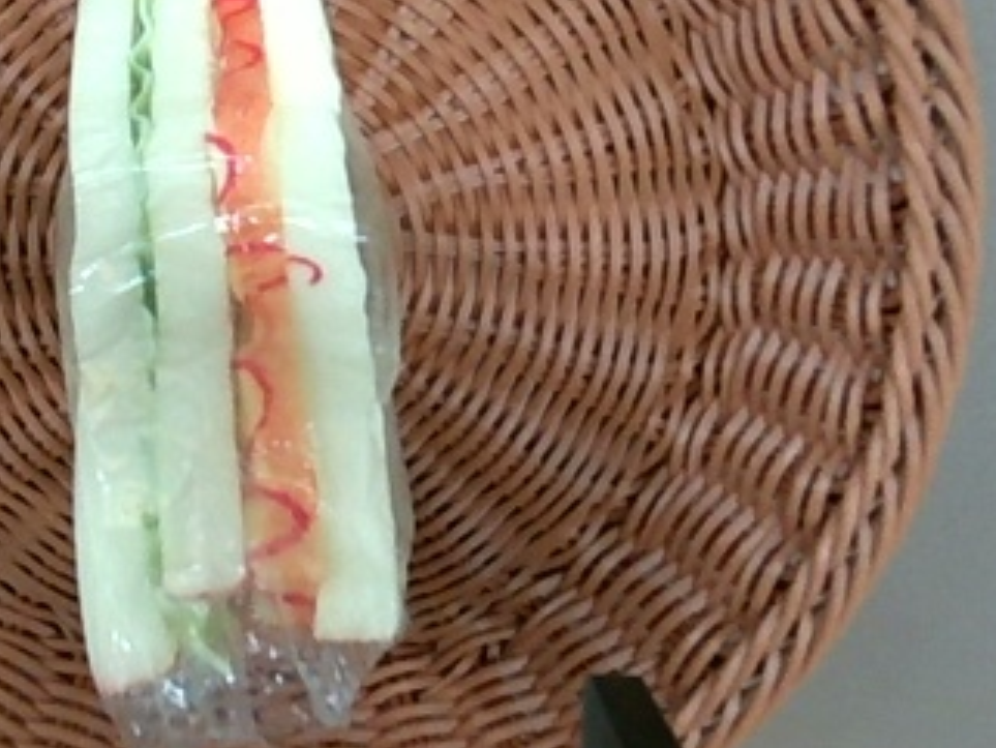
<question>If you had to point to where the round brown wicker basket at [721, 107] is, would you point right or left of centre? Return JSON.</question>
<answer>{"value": "right"}</answer>
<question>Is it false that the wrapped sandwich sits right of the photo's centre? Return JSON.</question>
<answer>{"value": "yes"}</answer>
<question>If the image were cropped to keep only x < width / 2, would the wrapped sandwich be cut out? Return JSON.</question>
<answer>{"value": "no"}</answer>
